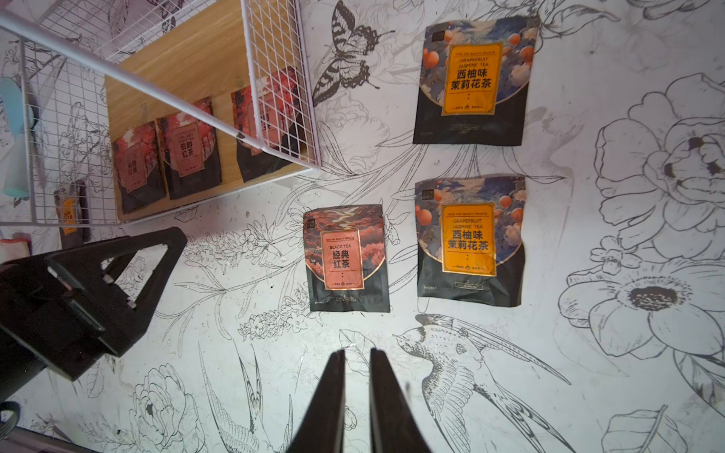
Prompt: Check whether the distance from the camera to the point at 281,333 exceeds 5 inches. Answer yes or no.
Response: yes

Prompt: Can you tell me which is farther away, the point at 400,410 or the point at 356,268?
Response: point at 356,268

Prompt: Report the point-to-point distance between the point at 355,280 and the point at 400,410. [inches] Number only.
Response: 6.5

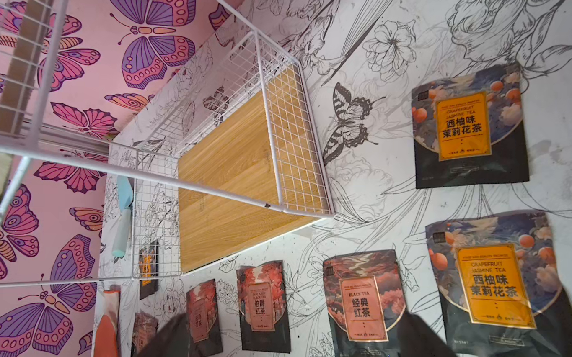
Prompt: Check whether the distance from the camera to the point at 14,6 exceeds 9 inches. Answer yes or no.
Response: yes

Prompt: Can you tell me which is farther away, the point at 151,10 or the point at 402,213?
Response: point at 151,10

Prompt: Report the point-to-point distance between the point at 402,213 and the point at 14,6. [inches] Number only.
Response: 27.1

